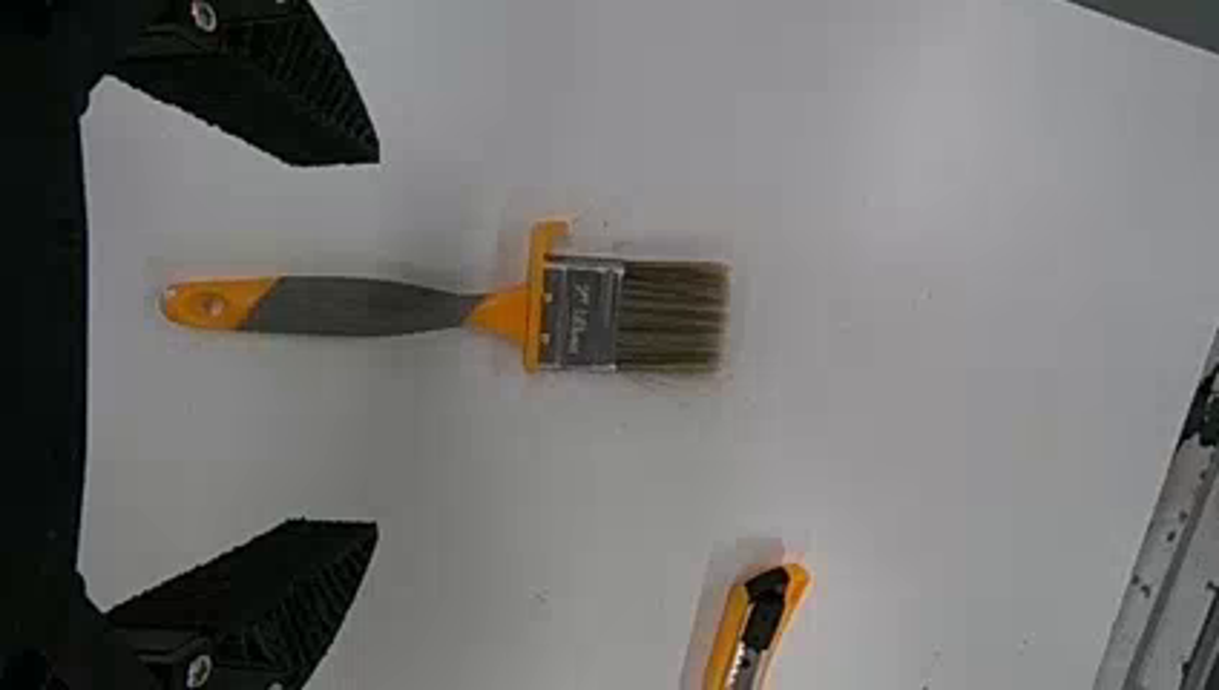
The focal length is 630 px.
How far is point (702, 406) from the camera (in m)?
0.302
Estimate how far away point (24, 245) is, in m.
0.093
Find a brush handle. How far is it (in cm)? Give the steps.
Pixel: (297, 306)
Endpoints: (324, 277), (324, 334)
Span in pixels = 334 - 277 = 57 px
Actual span ~ 2.3 cm
Depth = focal length * actual span / span in pixels = 630 * 2.3 / 57 = 25.4 cm
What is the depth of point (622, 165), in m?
0.270
